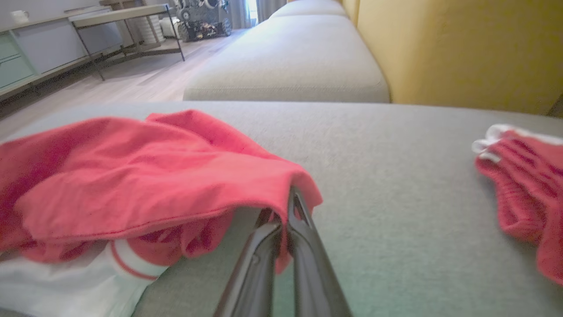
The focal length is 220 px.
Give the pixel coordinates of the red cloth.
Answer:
(154,171)

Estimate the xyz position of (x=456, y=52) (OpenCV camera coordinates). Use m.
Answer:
(0.325, -0.230, 0.389)

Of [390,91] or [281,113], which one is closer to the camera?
[281,113]

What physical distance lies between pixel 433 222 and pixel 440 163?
0.082m

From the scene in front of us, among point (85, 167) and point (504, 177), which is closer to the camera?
point (85, 167)

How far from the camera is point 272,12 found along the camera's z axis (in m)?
3.138

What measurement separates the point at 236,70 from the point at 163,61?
206.5cm

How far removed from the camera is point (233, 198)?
0.332ft

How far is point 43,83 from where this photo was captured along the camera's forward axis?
1.856 m

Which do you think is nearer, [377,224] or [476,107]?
[377,224]

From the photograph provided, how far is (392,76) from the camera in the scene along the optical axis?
1.813 feet

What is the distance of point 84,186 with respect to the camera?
131mm

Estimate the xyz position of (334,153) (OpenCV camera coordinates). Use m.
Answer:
(0.057, -0.024, 0.239)

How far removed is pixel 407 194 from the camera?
19.2 cm

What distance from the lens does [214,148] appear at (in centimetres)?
17.3

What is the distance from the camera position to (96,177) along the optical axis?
13.4 centimetres

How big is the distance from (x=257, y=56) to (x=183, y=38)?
2.959 meters

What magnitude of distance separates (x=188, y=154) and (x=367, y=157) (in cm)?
17.7
